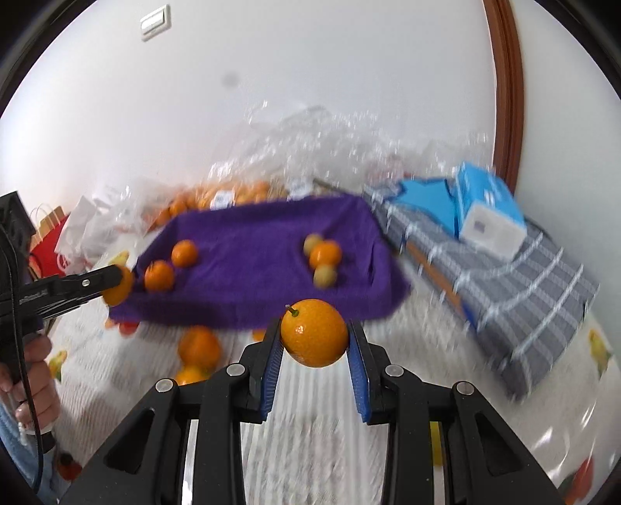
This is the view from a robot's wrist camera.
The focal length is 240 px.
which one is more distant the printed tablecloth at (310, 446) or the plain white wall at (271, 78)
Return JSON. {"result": "plain white wall"}
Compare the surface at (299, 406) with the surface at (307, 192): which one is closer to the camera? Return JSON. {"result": "surface at (299, 406)"}
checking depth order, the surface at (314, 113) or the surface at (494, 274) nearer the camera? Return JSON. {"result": "surface at (494, 274)"}
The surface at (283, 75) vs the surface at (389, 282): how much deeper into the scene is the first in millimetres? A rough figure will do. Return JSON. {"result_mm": 161}
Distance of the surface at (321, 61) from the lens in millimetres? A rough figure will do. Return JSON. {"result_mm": 352}
